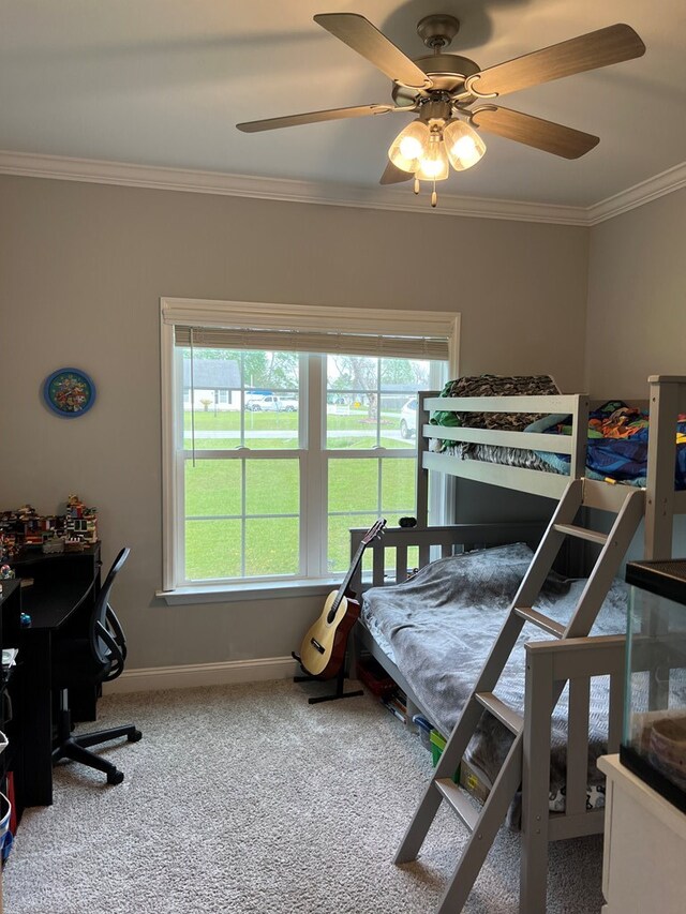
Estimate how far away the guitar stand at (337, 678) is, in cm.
321.1
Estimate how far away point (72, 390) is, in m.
3.086
